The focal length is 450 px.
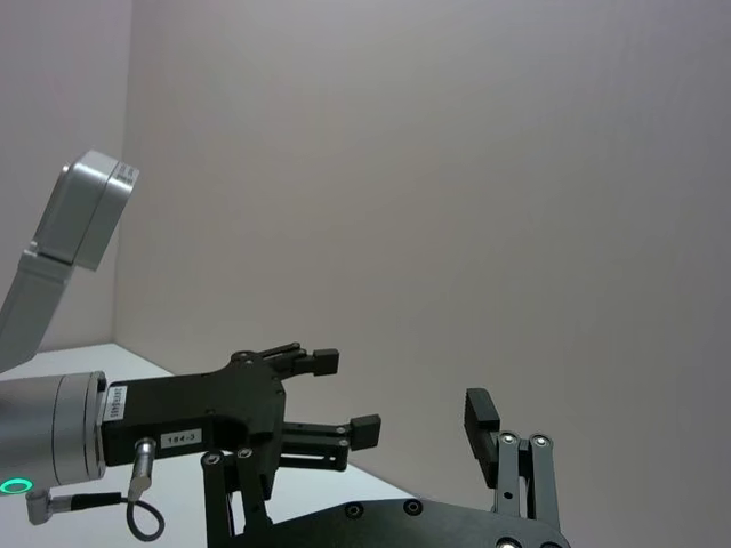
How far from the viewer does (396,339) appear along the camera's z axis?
0.489 m

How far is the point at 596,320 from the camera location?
0.370 m

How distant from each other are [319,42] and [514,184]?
304 millimetres

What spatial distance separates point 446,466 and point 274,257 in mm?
330

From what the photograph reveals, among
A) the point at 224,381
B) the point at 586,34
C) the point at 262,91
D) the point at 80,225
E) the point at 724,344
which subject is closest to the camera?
the point at 80,225

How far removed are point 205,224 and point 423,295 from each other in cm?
38.8

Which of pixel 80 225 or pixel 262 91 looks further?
pixel 262 91

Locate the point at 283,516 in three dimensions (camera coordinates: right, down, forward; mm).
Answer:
(-73, 224, 414)

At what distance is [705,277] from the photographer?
326mm

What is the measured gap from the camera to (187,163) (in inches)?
27.91

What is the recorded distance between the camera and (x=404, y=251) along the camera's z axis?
1.572ft

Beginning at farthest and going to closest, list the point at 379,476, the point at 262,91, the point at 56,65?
1. the point at 56,65
2. the point at 262,91
3. the point at 379,476

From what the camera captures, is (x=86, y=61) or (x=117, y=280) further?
(x=117, y=280)

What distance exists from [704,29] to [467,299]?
0.272 metres

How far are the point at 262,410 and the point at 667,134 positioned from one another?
1.146 ft

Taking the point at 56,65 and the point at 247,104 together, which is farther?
the point at 56,65

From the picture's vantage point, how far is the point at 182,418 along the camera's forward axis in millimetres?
241

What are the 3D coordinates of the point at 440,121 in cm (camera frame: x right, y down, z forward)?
(7.7, -15.3, 44.8)

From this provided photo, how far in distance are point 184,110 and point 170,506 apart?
569mm

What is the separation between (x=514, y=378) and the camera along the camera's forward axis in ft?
1.357

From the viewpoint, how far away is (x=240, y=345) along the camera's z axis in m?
0.647

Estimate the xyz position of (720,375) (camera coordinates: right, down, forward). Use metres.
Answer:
(0.259, 0.073, 0.323)

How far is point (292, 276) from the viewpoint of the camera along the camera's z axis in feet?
1.903
